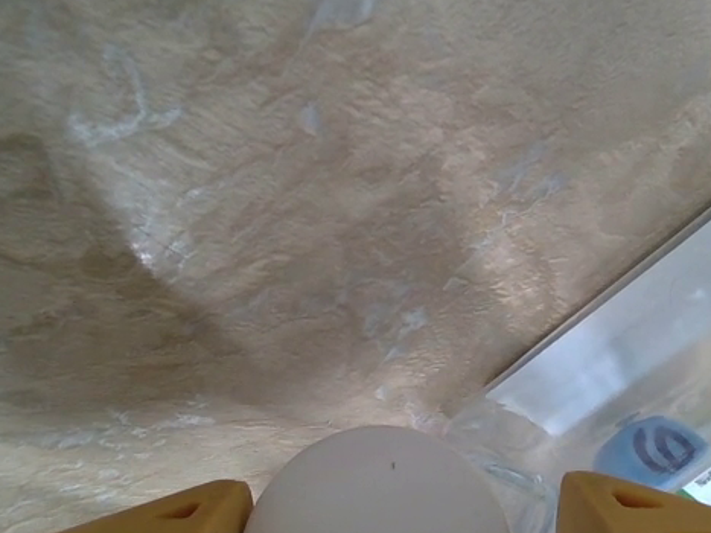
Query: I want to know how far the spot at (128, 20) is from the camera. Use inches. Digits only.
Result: 2.2
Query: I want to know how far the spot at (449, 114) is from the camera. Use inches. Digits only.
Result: 3.1
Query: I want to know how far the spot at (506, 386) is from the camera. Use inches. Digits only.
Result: 5.4
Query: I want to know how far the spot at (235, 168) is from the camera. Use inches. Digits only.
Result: 2.8
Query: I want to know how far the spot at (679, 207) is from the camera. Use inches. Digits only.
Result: 4.5
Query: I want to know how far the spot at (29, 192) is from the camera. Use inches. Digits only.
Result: 2.5
